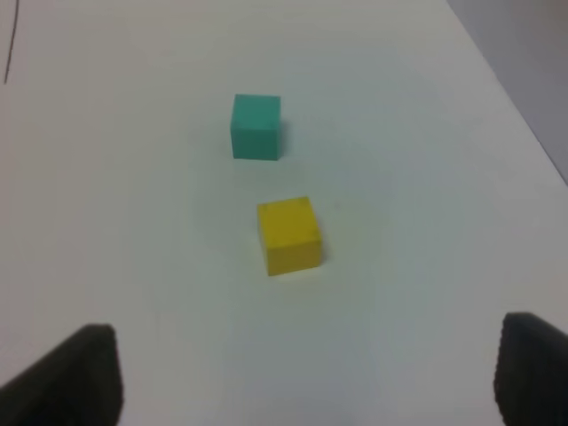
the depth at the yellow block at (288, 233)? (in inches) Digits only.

15.6

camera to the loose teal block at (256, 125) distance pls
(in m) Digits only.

0.471

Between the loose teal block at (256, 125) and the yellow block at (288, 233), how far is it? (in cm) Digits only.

12.1

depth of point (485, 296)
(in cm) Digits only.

41.0

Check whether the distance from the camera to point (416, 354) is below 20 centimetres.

No.

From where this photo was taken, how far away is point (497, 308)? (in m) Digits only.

0.403

